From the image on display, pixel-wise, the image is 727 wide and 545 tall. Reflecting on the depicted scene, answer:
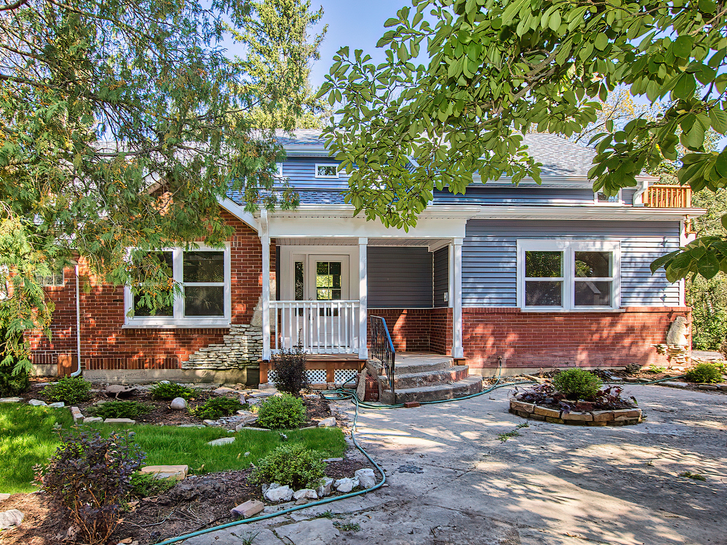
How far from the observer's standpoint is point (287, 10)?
23.1 m

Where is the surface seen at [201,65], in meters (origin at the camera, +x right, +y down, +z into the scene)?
(-1.96, -2.49, 5.43)

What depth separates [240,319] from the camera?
8.96 m

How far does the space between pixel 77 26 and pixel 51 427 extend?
469cm

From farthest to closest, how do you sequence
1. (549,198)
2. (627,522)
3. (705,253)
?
1. (549,198)
2. (627,522)
3. (705,253)

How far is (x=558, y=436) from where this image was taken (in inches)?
223

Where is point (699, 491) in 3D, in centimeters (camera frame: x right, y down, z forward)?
(284, 186, 398)

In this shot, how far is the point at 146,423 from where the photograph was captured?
5.75 metres

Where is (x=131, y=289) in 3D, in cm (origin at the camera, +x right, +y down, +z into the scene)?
(-222, 17, 423)

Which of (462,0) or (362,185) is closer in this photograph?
(462,0)

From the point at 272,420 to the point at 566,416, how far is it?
3920mm

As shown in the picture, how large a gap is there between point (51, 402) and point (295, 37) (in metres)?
22.1

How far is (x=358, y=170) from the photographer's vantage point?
409cm

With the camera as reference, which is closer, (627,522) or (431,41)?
(431,41)

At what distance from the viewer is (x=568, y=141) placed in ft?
48.8

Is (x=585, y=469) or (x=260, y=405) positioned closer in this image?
(x=585, y=469)

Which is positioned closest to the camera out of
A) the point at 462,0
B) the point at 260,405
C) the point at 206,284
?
the point at 462,0

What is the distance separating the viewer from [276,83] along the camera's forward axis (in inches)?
234

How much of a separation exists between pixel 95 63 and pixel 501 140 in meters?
4.84

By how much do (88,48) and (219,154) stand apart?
68.8 inches

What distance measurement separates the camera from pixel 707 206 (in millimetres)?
21201

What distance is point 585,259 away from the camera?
10611 mm

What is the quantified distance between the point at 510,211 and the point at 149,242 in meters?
7.68
